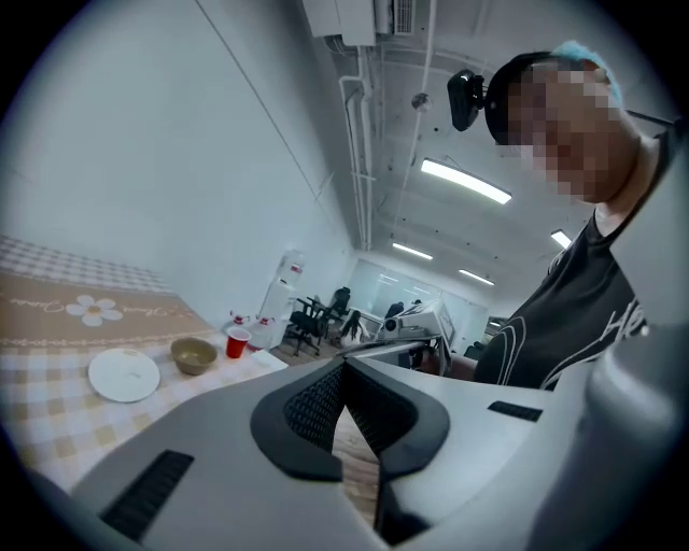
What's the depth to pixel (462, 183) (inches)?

62.9 in

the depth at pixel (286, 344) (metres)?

2.243 m

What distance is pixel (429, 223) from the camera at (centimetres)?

398.0 cm

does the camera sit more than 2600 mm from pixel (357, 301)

yes

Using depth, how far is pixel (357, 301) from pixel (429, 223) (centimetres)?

299.4 cm

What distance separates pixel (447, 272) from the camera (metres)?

4.537 m

